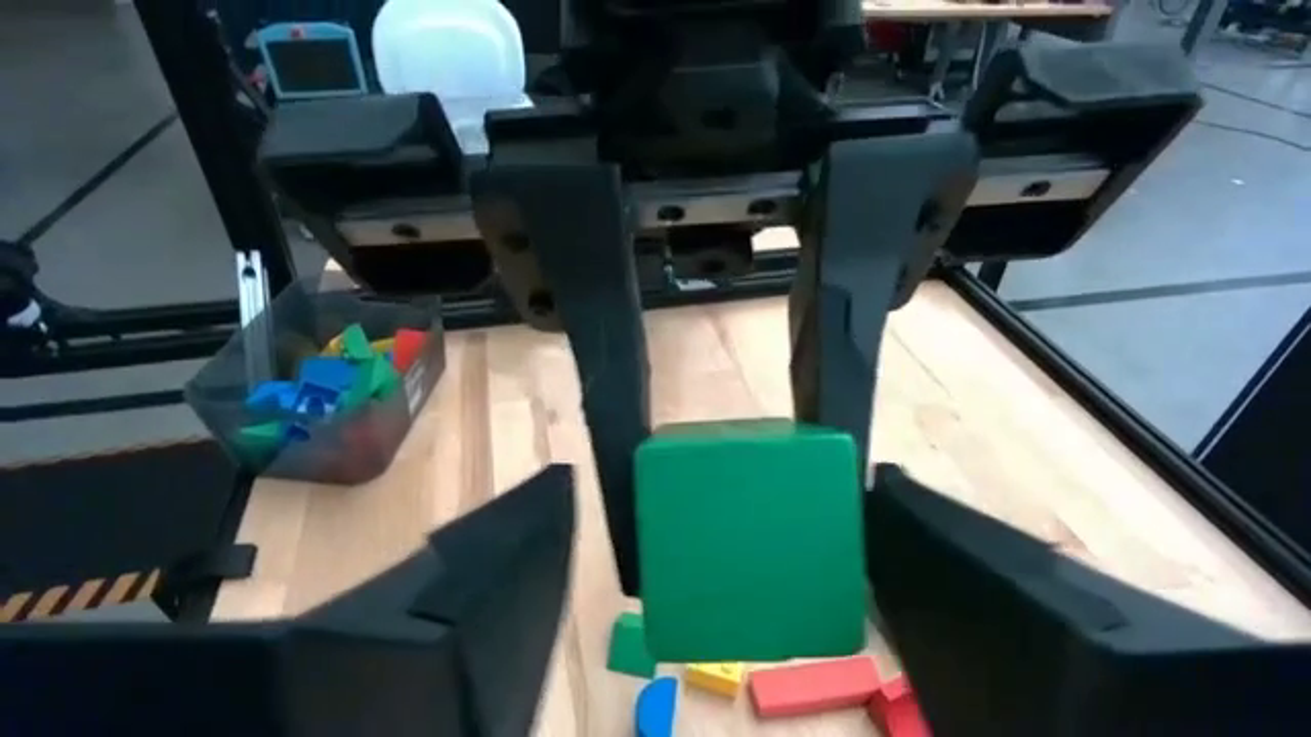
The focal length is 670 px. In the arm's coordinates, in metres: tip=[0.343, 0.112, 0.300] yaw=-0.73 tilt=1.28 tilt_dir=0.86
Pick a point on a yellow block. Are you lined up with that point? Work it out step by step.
Yellow block: pixel (717, 682)
Spot straight below the gripper: (724, 486)
Offset right in the image: about 0.008 m
Offset up in the image: about 0.126 m (measured parallel to the ground, though from here the point appears below the landing spot)
Image right, in the arm's axes = (cos(yaw), sin(yaw)) = (cos(-0.73), sin(-0.73)) = (0.745, -0.667)
Image up, in the arm's axes = (-sin(yaw), cos(yaw)) = (0.667, 0.745)
Move = offset right * image right + offset up * image up = 0.008 * (0.745, -0.667) + 0.126 * (0.667, 0.745) = (0.090, 0.089) m
Target = tip + move = (0.343, 0.112) + (0.090, 0.089) = (0.433, 0.201) m
Distance to move = sqrt(0.090^2 + 0.089^2) = 0.127 m
Lined up (within 0.02 m)? 0.127 >= 0.02, so no
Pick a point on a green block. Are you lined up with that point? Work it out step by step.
Green block: pixel (748, 482)
Spot straight below the gripper: (724, 486)
Offset right in the image: about 0.001 m
Offset up in the image: about -0.014 m
Image right, in the arm's axes = (cos(yaw), sin(yaw)) = (cos(-0.73), sin(-0.73)) = (0.745, -0.667)
Image up, in the arm's axes = (-sin(yaw), cos(yaw)) = (0.667, 0.745)
Move = offset right * image right + offset up * image up = 0.001 * (0.745, -0.667) + (-0.014) * (0.667, 0.745) = (-0.009, -0.011) m
Target = tip + move = (0.343, 0.112) + (-0.009, -0.011) = (0.334, 0.101) m
Distance to move = sqrt((-0.009)^2 + (-0.011)^2) = 0.014 m
Lined up (within 0.02 m)? 0.014 < 0.02, so yes
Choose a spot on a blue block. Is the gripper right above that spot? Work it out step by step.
Blue block: pixel (658, 699)
Spot straight below the gripper: (724, 486)
Offset right in the image: about -0.026 m
Offset up in the image: about 0.111 m (measured parallel to the ground, though from here the point appears below the landing spot)
Image right, in the arm's axes = (cos(yaw), sin(yaw)) = (cos(-0.73), sin(-0.73)) = (0.745, -0.667)
Image up, in the arm's axes = (-sin(yaw), cos(yaw)) = (0.667, 0.745)
Move = offset right * image right + offset up * image up = -0.026 * (0.745, -0.667) + 0.111 * (0.667, 0.745) = (0.055, 0.100) m
Target = tip + move = (0.343, 0.112) + (0.055, 0.100) = (0.398, 0.212) m
Distance to move = sqrt(0.055^2 + 0.100^2) = 0.114 m
Lined up (within 0.02 m)? 0.114 >= 0.02, so no
